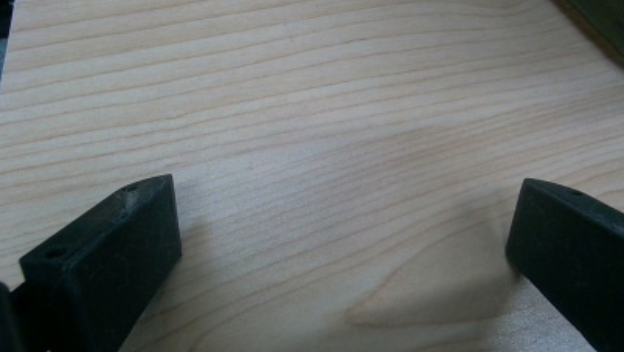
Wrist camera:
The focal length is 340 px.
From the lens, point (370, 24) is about 5 inches away.
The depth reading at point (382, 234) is 4 inches.
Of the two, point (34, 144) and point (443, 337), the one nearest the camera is point (443, 337).
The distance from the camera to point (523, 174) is 4 inches.
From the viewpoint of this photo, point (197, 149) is 4 inches away.
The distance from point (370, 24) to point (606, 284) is 4 inches.
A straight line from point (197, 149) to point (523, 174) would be 4 inches long.
